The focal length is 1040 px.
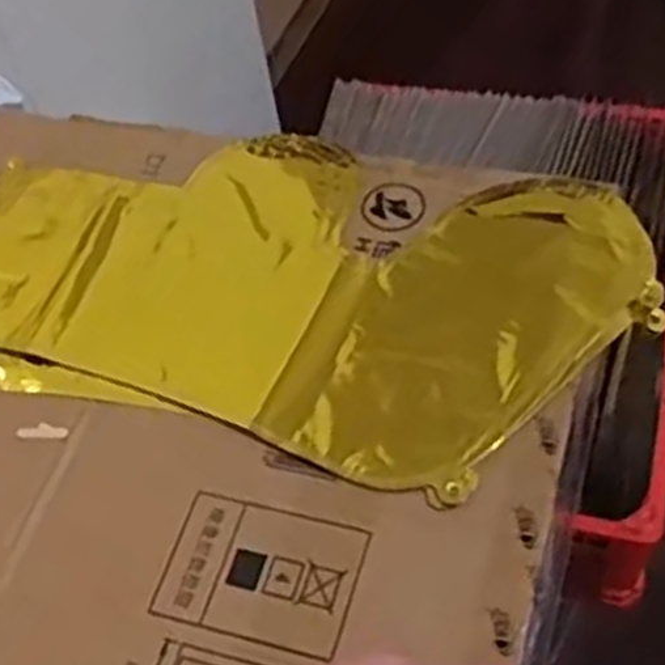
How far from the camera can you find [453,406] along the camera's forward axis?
52.7cm

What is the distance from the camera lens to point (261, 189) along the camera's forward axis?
62.4 centimetres

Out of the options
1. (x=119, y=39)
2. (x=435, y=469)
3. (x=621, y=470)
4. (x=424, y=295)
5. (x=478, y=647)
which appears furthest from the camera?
(x=119, y=39)

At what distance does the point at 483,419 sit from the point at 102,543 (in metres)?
0.199

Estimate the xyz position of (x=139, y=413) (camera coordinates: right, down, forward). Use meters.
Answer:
(-0.102, 0.042, 0.548)

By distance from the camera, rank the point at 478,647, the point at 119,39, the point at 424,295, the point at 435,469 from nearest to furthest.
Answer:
the point at 478,647 < the point at 435,469 < the point at 424,295 < the point at 119,39

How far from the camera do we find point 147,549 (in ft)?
1.655

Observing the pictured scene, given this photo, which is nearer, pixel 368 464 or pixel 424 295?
pixel 368 464

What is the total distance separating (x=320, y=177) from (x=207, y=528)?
9.42 inches

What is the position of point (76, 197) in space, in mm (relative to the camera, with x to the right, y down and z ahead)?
(-158, -83, 645)

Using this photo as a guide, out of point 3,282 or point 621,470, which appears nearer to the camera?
point 3,282

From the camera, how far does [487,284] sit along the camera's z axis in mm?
564

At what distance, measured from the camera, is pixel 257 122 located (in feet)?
5.102

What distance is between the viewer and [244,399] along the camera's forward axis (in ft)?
1.774

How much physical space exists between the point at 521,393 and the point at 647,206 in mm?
514

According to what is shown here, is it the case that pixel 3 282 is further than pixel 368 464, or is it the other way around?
pixel 3 282

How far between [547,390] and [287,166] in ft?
0.727

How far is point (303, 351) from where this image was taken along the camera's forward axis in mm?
560

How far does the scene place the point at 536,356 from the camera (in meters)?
0.537

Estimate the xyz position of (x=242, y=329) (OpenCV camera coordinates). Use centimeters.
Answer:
(-4.9, -0.2, 57.5)

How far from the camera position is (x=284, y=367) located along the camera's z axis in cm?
55.2

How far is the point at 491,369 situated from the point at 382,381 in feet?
0.186

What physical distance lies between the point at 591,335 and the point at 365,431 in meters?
0.131
